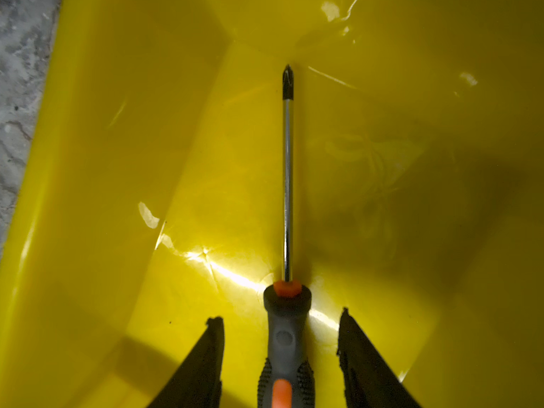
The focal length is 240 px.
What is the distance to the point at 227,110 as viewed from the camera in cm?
12.8

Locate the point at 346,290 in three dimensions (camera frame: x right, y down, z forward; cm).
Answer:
(4.2, 4.5, 13.3)

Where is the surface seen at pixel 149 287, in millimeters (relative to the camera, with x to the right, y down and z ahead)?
(-77, 49, 157)

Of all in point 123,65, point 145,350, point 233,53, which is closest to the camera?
point 123,65

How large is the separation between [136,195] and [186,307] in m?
0.077

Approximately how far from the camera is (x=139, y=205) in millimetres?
119

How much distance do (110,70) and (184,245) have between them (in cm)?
9.5

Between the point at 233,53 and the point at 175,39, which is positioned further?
the point at 233,53

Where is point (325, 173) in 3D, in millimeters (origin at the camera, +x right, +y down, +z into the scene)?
(29, -15, 124)

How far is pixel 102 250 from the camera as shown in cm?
11.2

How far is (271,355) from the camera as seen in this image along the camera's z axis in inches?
4.77

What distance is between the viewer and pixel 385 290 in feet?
0.421

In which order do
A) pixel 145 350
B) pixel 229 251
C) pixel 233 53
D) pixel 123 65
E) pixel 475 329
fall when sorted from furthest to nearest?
pixel 145 350 > pixel 229 251 > pixel 233 53 > pixel 475 329 > pixel 123 65

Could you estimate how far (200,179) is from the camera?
0.452ft

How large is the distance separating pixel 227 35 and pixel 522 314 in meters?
0.166

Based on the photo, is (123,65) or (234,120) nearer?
(123,65)

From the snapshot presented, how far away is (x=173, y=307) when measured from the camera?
0.512ft

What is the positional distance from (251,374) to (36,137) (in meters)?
0.155

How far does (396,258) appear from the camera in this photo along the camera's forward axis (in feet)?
0.408

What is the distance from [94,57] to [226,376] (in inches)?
6.67

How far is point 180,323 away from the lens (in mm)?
157

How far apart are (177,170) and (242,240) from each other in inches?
2.01

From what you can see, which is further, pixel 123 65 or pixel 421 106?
pixel 421 106
